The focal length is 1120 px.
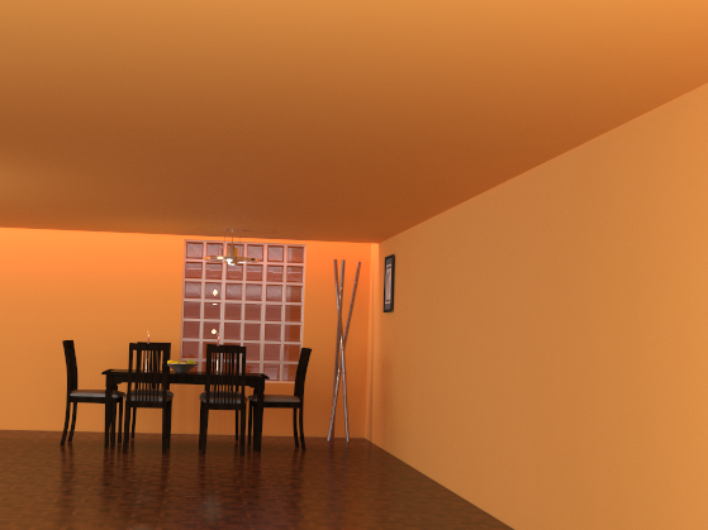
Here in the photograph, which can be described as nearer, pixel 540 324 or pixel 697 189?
pixel 697 189

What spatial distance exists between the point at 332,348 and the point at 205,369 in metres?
1.27

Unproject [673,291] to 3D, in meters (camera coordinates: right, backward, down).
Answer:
(1.05, -3.71, 0.09)

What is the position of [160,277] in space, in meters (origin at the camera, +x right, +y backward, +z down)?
(-1.71, -9.87, 0.11)

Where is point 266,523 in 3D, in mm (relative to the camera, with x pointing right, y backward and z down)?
(-413, -5286, 1221)

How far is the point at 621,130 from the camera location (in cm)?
423

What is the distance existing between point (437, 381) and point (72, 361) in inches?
125

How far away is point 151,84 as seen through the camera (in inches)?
148

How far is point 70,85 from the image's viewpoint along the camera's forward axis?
3.81 metres

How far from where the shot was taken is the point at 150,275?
9.85 meters

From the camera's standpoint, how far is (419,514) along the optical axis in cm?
573

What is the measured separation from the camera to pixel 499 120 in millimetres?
4212

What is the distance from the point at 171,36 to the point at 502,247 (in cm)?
300

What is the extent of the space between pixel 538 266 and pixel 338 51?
2193 mm

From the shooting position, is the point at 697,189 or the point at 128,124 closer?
the point at 697,189

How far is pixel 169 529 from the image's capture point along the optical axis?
5017mm

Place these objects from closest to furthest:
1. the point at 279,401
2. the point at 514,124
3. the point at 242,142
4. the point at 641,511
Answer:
the point at 641,511 < the point at 514,124 < the point at 242,142 < the point at 279,401

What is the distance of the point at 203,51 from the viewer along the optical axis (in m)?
3.30

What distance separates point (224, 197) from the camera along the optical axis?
22.4 ft

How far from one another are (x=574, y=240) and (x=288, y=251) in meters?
5.57

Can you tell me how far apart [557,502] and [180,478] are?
2795 mm

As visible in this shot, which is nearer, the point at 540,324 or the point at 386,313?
the point at 540,324

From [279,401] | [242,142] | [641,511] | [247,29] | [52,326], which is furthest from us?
[52,326]
